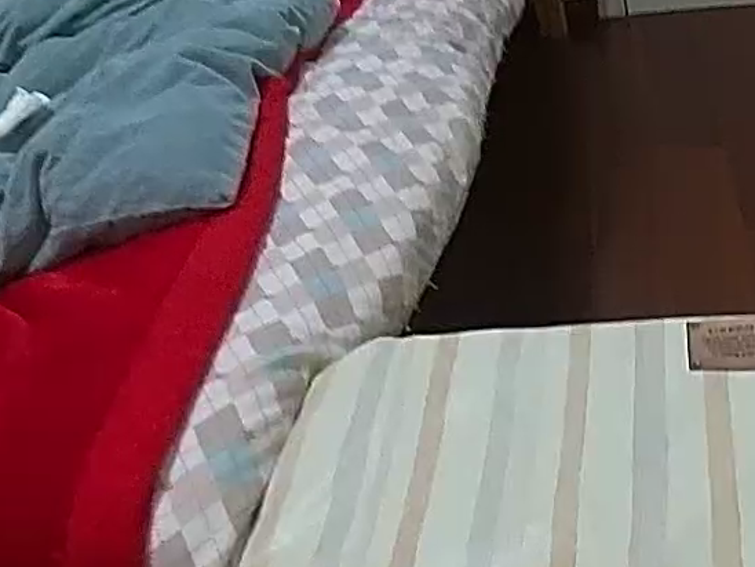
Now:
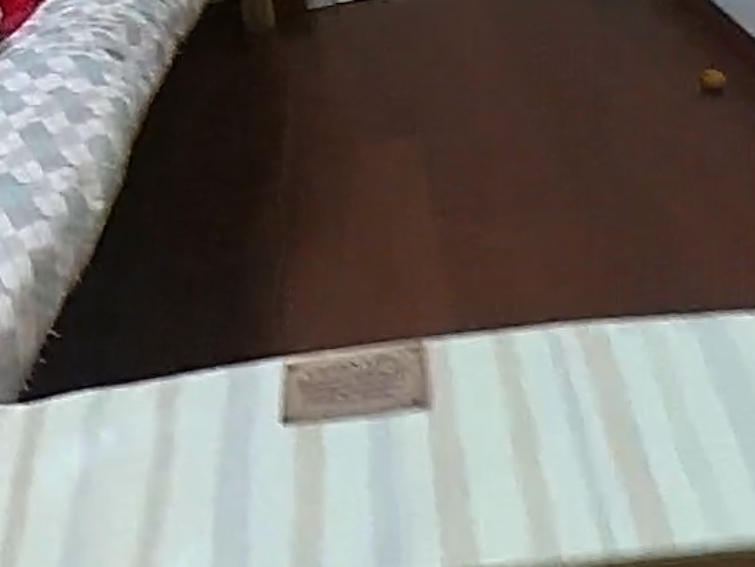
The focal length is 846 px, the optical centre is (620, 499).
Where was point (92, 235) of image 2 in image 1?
[459, 204]
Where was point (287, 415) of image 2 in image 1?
[694, 363]
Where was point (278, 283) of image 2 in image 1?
[595, 272]
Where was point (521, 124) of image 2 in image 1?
out of view
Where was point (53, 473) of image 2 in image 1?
[470, 392]
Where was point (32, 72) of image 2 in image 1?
[382, 56]
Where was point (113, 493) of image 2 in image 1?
[532, 412]
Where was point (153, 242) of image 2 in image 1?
[467, 226]
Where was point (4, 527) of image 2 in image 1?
[421, 433]
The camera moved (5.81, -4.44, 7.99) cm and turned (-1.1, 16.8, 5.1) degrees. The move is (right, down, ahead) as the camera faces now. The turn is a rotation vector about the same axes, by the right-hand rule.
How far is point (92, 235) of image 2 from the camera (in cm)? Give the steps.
Match in image 1: (459, 204)
Lens distortion: too large to triangulate
Depth ≈ 57.8 cm
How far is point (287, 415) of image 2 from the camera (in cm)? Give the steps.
Match in image 1: (694, 363)
Lens distortion: too large to triangulate
Depth ≈ 39.4 cm
